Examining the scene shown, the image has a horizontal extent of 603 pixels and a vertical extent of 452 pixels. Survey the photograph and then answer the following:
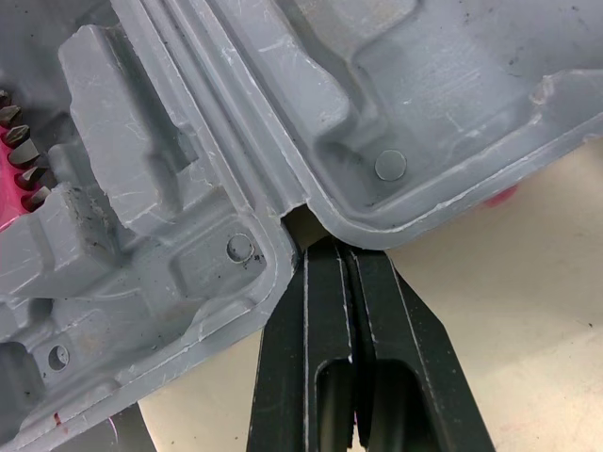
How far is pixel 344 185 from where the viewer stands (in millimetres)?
88

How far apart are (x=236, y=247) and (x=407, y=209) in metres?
0.05

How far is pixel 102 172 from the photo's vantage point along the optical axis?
10.6 centimetres

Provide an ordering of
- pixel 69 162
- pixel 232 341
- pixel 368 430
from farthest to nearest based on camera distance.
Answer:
pixel 69 162, pixel 232 341, pixel 368 430

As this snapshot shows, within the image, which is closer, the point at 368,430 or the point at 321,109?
the point at 368,430

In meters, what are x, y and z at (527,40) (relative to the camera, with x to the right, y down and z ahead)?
(0.053, -0.045, 0.086)

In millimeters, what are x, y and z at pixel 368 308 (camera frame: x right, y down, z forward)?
(12, 14, 64)

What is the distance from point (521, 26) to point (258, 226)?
7.9 centimetres

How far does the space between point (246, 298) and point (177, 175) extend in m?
0.04

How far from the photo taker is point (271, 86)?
0.09 m

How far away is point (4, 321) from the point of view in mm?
119

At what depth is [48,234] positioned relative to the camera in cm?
11.2

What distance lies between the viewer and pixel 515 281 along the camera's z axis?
0.10 metres

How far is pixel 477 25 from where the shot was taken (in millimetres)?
86

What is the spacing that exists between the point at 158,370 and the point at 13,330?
0.06 metres

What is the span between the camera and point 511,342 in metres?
0.10

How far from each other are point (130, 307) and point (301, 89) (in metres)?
0.09

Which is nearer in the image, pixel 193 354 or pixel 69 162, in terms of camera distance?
pixel 193 354

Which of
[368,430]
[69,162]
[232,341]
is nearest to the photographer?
[368,430]

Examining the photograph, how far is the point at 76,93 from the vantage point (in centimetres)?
11.2

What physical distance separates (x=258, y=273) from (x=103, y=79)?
75mm

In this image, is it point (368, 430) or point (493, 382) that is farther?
point (493, 382)

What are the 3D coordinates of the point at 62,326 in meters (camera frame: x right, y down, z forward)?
(-0.081, 0.033, 0.122)
